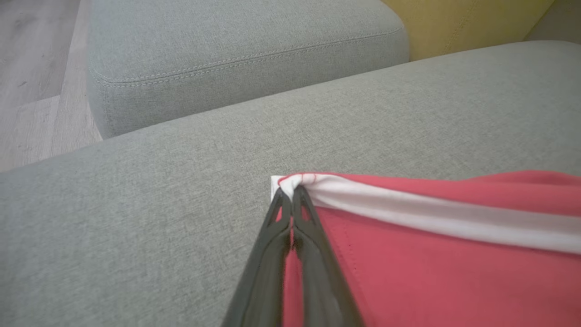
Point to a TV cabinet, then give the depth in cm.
can't see any TV cabinet

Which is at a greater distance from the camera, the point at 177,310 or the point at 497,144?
point at 497,144

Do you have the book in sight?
nope

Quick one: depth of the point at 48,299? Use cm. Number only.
9.6

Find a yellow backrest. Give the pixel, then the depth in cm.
454,22, 39.5 centimetres

